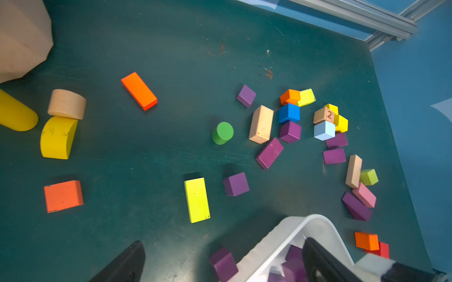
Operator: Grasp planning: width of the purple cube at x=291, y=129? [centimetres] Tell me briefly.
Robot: Width-wise, the purple cube at x=291, y=129 comes in at 3.9 cm.
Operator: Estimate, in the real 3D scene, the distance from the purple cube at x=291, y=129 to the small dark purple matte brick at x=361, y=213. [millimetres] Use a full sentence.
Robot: The 3D distance between the purple cube at x=291, y=129 and the small dark purple matte brick at x=361, y=213 comes to 248 mm.
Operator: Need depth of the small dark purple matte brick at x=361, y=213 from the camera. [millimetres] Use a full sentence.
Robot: The distance from the camera to the small dark purple matte brick at x=361, y=213 is 353 mm.
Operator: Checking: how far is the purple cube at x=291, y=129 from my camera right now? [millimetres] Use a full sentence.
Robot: From where the picture was taken, the purple cube at x=291, y=129 is about 309 mm away.
